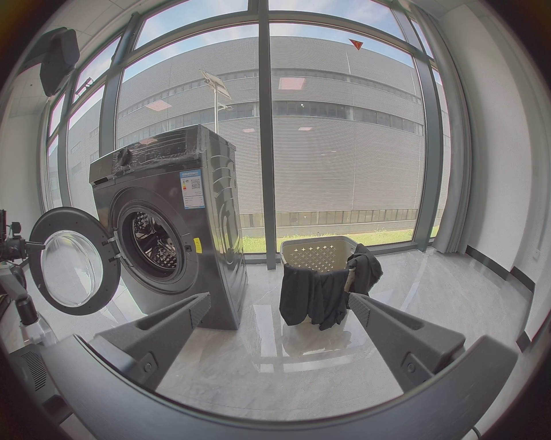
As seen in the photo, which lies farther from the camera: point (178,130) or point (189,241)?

Point (189,241)

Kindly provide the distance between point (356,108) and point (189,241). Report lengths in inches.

51.8 inches

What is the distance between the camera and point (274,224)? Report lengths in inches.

39.5 inches

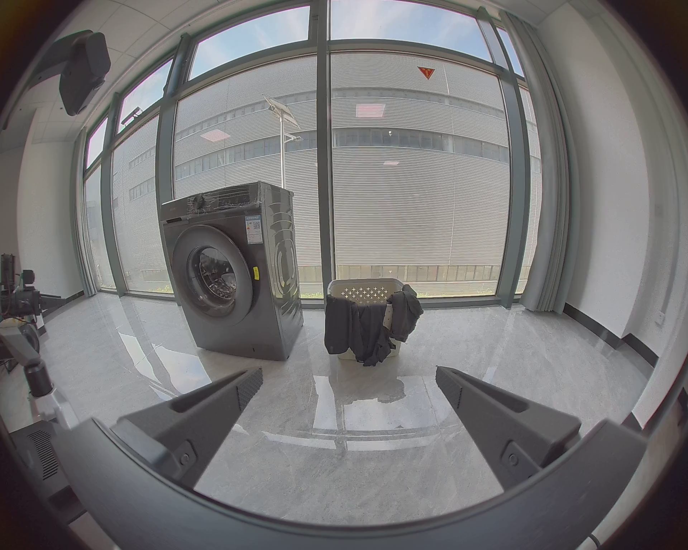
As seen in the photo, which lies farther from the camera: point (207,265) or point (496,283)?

Point (496,283)

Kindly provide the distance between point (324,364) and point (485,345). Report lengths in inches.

36.4 inches

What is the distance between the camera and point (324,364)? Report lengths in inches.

34.1 inches

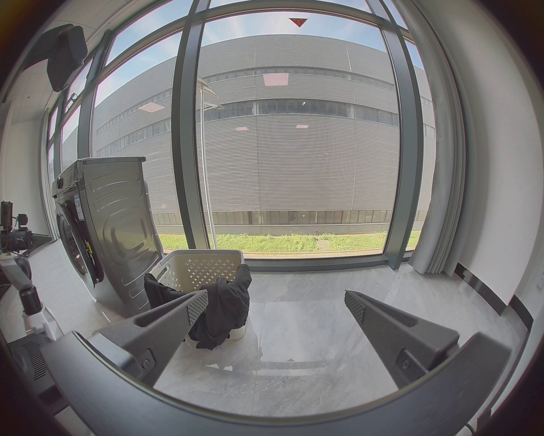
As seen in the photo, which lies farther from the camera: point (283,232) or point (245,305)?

Point (283,232)

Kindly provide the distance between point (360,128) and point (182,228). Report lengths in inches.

56.9 inches

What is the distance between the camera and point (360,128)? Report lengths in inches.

30.6 inches

